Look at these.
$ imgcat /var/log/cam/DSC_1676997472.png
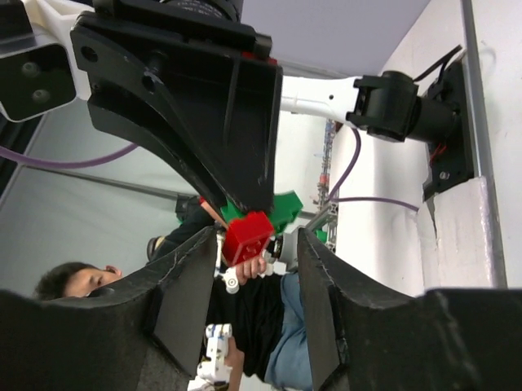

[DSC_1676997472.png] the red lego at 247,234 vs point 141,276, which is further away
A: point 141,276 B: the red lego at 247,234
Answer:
B
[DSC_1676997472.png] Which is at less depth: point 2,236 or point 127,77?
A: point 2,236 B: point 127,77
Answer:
B
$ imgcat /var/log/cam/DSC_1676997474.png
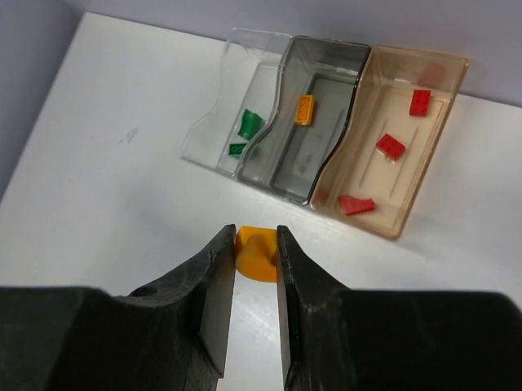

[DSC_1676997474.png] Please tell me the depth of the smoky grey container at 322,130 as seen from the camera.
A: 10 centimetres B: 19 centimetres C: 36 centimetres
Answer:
C
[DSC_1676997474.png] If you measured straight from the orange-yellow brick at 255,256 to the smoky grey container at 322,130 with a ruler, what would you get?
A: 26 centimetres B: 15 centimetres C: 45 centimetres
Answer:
A
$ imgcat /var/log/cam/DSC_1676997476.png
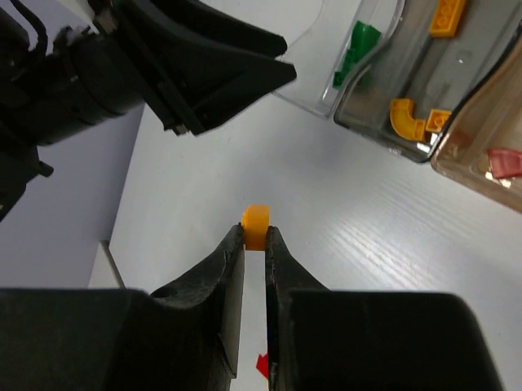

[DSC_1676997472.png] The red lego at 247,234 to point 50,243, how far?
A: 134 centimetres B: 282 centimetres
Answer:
B
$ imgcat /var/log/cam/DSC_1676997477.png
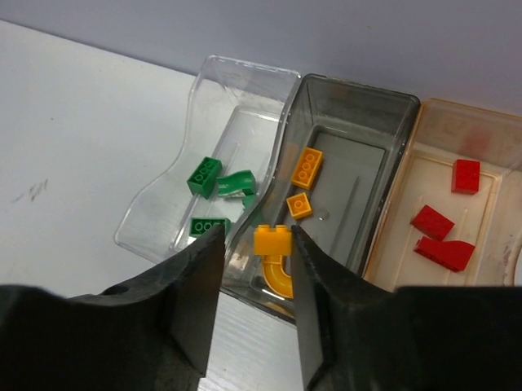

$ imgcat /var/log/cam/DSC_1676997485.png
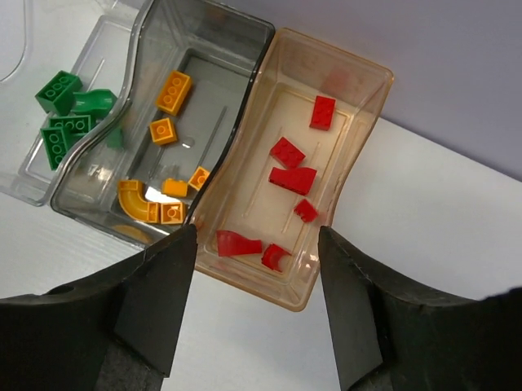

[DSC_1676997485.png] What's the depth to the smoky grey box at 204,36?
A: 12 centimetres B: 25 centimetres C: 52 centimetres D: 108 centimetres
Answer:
B
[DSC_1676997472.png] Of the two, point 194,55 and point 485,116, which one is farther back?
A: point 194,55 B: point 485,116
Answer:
B
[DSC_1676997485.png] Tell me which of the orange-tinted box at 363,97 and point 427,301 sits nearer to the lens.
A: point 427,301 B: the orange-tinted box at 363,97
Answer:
A
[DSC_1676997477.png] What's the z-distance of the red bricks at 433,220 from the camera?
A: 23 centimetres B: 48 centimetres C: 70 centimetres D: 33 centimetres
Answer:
A
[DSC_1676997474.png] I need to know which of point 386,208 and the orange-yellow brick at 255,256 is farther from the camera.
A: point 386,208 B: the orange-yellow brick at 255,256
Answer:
A
